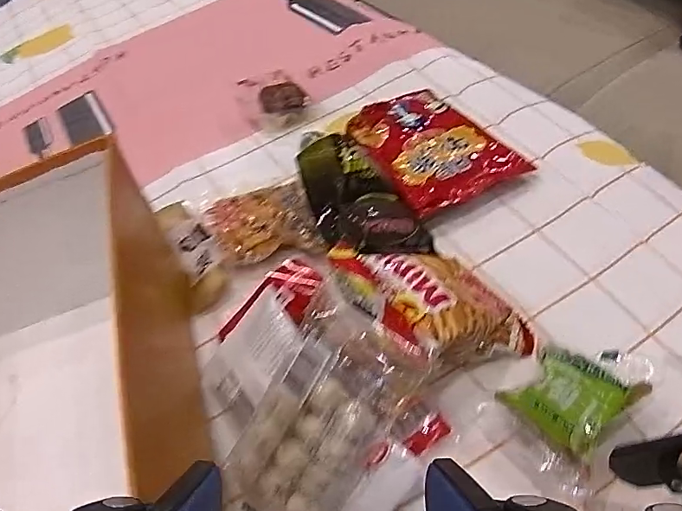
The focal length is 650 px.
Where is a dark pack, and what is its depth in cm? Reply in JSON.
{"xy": [354, 194], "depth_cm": 39.2}
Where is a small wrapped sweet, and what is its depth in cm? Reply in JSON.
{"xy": [281, 98], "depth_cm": 48.2}
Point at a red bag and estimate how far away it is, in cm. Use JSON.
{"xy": [431, 158], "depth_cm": 41.2}
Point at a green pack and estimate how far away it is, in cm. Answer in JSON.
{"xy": [569, 399], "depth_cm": 26.7}
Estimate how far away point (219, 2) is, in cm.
68.8
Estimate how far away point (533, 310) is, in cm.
35.4
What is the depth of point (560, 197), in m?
0.402
